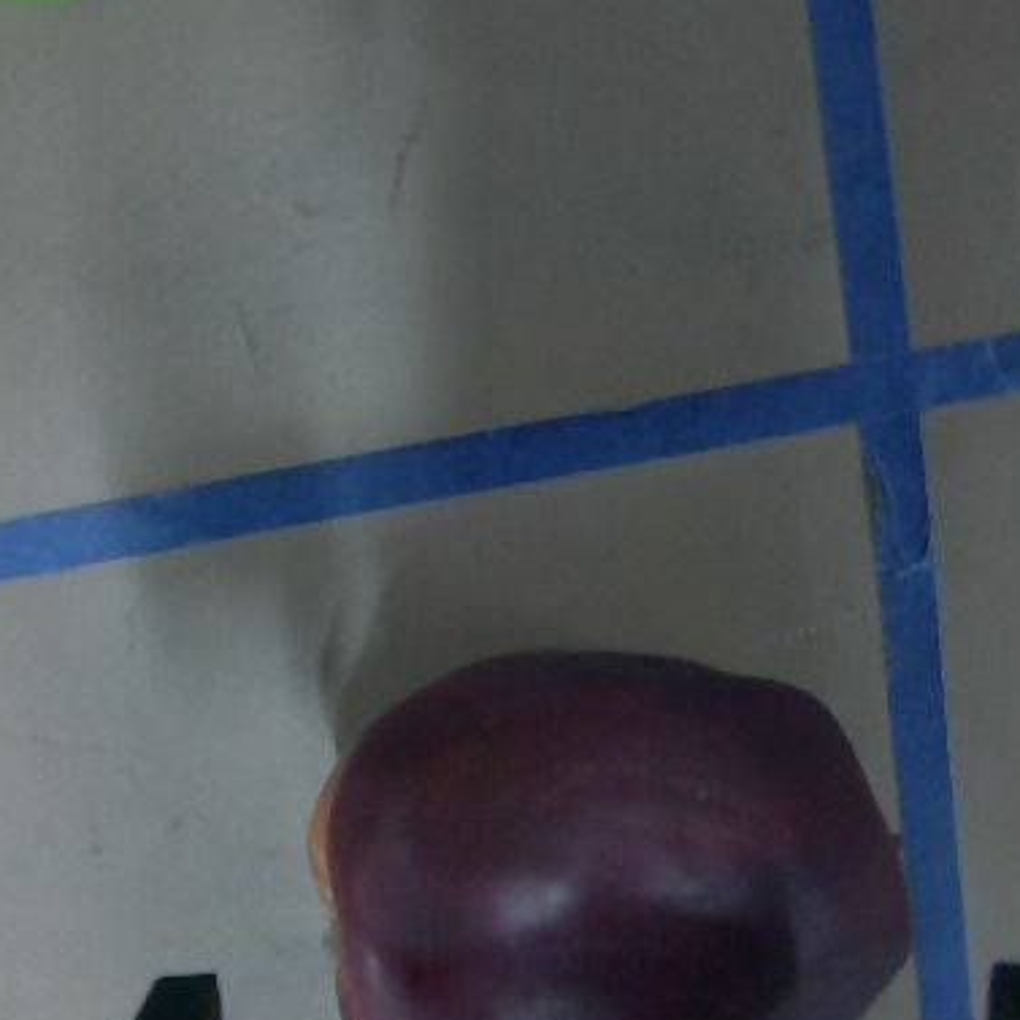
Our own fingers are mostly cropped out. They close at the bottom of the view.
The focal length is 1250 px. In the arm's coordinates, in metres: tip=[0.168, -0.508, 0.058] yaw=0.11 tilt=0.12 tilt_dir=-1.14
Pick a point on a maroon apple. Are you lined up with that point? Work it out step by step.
Maroon apple: at (610, 872)
Going straight down, the gripper lands at: (597, 996)
Gap right in the image: about 0.002 m
Gap up in the image: about 0.017 m
Image right, in the arm's axes = (cos(yaw), sin(yaw)) = (cos(0.11), sin(0.11)) = (0.994, 0.110)
Image up, in the arm's axes = (-sin(yaw), cos(yaw)) = (-0.110, 0.994)
Move = gap right * image right + gap up * image up = 0.002 * (0.994, 0.110) + 0.017 * (-0.110, 0.994) = (0.000, 0.017) m
Goal = tip + move = (0.168, -0.508) + (0.000, 0.017) = (0.168, -0.491) m
Length of the move = sqrt(0.000^2 + 0.017^2) = 0.017 m
Lined up (within 0.02 m)? 0.017 < 0.02, so yes
